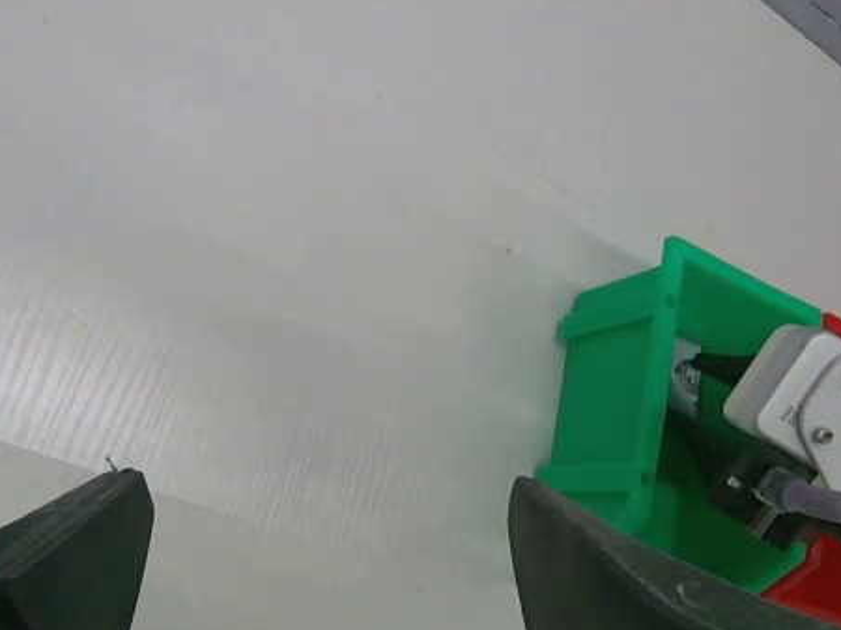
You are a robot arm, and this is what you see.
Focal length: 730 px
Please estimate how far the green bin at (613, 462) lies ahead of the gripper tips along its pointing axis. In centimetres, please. 12.2 centimetres
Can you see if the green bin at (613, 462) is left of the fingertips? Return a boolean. False
